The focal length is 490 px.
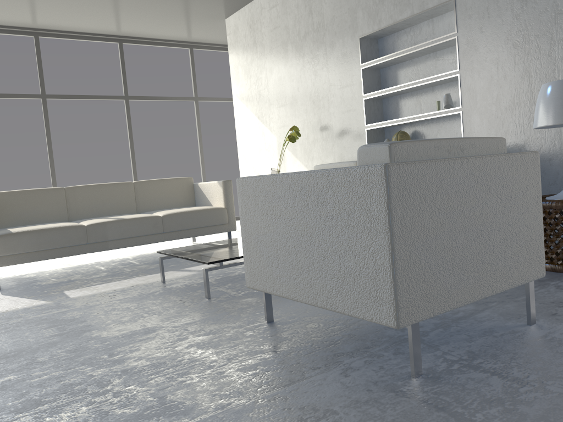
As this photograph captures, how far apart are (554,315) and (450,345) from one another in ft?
1.61

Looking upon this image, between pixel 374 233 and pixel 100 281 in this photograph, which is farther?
pixel 100 281

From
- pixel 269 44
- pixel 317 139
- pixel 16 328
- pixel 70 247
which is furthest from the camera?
pixel 269 44

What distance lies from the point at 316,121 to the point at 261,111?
3.24ft

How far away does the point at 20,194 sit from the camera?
379 centimetres

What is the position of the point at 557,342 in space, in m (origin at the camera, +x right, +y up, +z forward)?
(0.85, -0.40, 1.51)

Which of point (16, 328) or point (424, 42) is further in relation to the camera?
point (424, 42)

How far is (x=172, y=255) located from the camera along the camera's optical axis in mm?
2812

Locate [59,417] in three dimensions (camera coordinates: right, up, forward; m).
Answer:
(-0.59, -0.55, 1.29)

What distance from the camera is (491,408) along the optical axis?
114 centimetres

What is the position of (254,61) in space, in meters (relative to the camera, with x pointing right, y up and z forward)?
(-0.30, 1.66, 5.40)

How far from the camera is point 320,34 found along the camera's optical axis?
14.5 ft

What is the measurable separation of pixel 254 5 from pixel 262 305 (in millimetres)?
4028

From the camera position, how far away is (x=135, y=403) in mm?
1340

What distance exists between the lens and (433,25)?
3687 millimetres

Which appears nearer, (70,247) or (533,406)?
(533,406)

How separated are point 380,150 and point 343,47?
3.10 metres

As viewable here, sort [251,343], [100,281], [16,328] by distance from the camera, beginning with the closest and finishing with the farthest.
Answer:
[251,343] → [16,328] → [100,281]

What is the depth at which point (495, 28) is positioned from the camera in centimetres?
307

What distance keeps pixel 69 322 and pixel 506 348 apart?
1.83m

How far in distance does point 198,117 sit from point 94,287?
411 cm

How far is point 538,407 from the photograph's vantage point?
113 centimetres

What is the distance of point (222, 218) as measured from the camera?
410 centimetres
